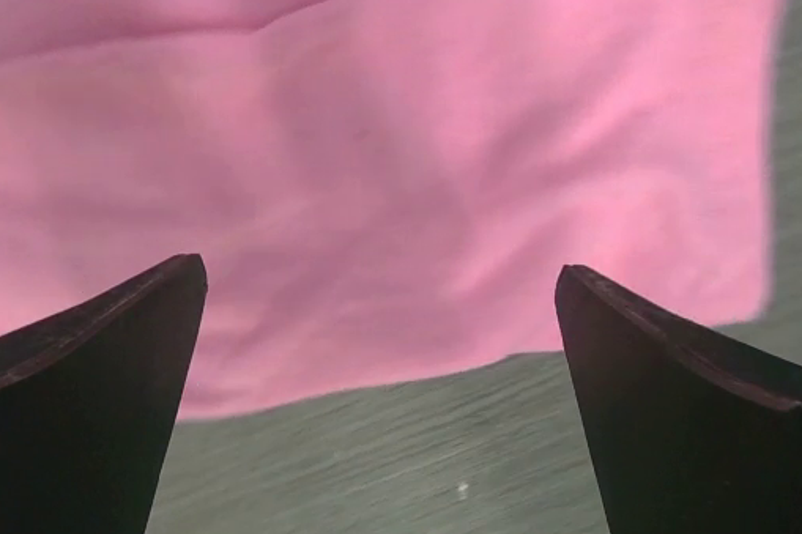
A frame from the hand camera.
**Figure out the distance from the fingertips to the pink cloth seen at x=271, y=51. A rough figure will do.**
The pink cloth lies roughly 8cm from the fingertips.

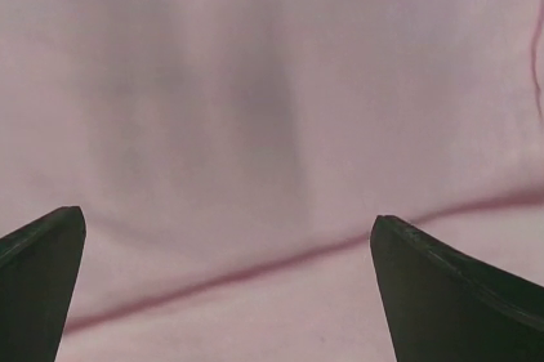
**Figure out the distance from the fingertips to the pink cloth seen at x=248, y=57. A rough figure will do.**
The pink cloth lies roughly 9cm from the fingertips.

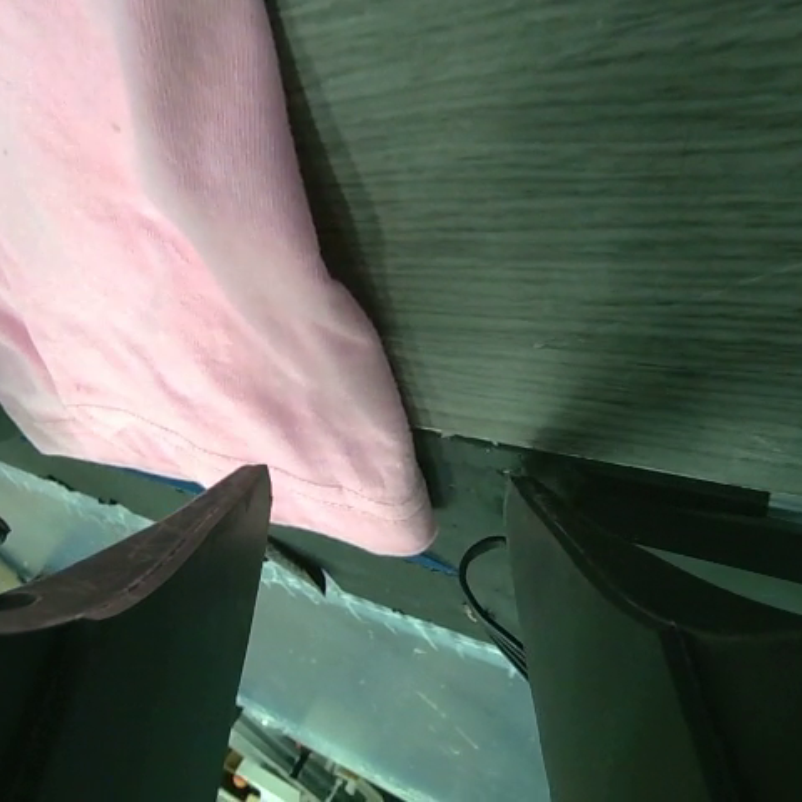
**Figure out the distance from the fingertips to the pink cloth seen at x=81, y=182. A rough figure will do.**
The pink cloth lies roughly 9cm from the fingertips.

